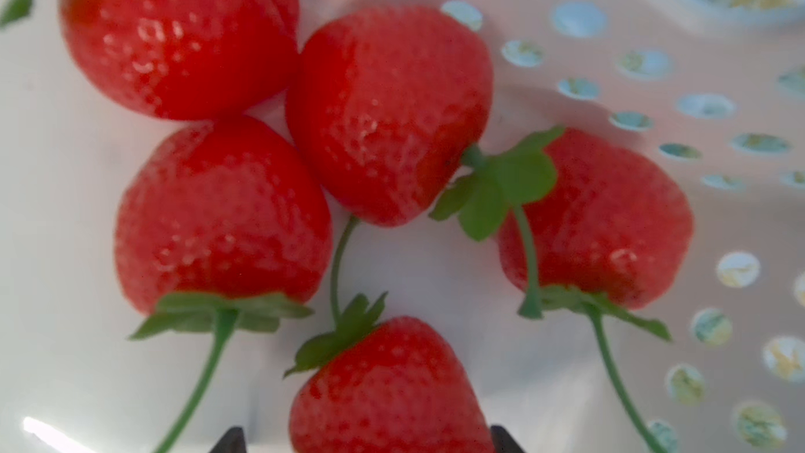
**Question:** What distance is the white perforated basket at pixel (741, 140) from the robot's fingertips in millimetres?
**Answer:** 101

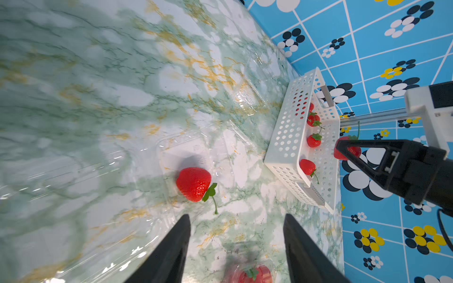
**Question:** What distance is the loose strawberry from the robot's fingertips in millimetres?
**Answer:** 115

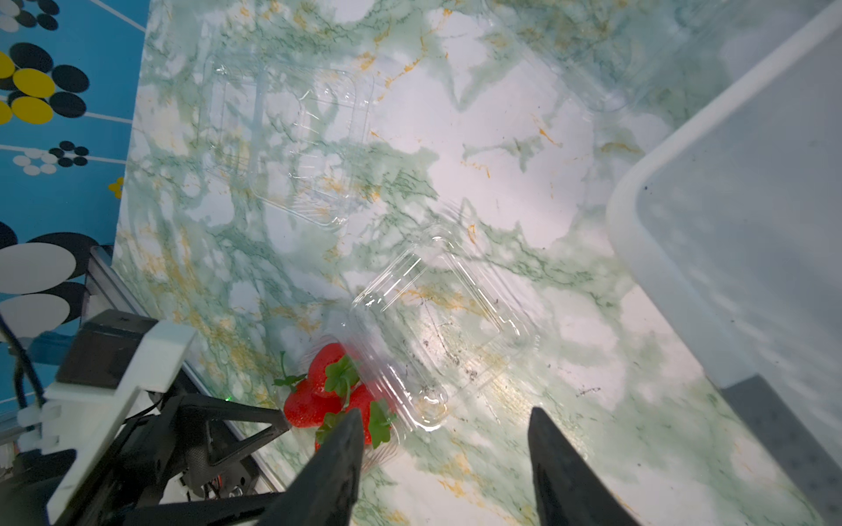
**Question:** What distance is the empty spare punnet at pixel (291, 136) from the robot's fingertips in millimetres?
**Answer:** 250

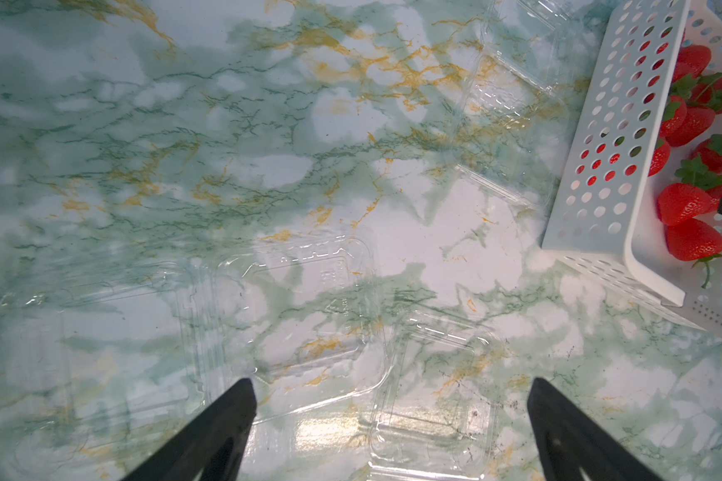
**Question:** What distance is the containers at pixel (310, 311) from the robot's fingertips in millimetres?
**Answer:** 127

